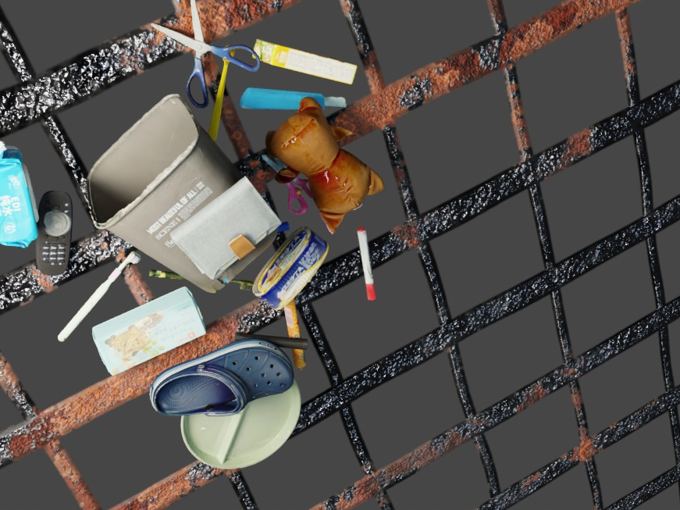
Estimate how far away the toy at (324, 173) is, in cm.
114.8
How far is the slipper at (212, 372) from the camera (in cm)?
121.2
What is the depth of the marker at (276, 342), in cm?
127.0
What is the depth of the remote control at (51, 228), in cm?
109.2
